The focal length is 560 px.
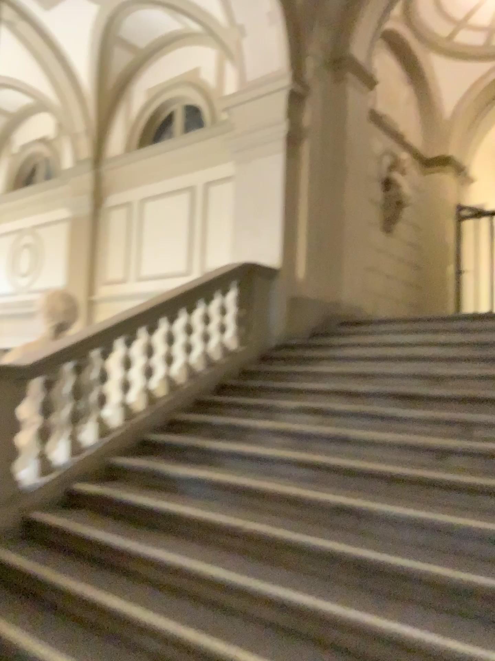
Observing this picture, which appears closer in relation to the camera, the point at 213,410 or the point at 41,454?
the point at 41,454

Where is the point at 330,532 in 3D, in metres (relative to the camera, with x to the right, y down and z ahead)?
(0.42, 1.04, 2.86)

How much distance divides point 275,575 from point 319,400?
1979mm

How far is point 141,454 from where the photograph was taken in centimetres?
416

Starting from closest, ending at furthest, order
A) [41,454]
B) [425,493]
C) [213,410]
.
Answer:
[425,493], [41,454], [213,410]

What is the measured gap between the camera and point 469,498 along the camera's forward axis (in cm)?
282

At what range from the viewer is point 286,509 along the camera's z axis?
3.13 metres

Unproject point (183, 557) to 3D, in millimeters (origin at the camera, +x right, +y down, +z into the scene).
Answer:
(-333, 1163, 2836)

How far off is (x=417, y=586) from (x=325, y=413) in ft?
6.29

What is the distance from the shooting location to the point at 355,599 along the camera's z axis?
2357 millimetres

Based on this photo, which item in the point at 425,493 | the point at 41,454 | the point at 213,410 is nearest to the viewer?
the point at 425,493

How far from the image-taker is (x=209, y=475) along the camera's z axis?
141 inches

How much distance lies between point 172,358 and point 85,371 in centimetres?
94

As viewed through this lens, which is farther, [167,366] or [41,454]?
[167,366]

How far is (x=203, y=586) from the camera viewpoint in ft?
8.72

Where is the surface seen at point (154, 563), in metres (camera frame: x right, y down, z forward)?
(-0.49, 1.21, 2.89)

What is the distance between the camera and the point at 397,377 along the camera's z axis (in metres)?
4.50

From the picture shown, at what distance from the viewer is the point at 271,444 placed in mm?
3879

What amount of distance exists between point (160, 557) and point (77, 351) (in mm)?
1854

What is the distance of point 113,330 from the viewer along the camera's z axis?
4.46 m

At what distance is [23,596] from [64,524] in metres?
0.43

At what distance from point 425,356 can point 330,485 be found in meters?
1.99
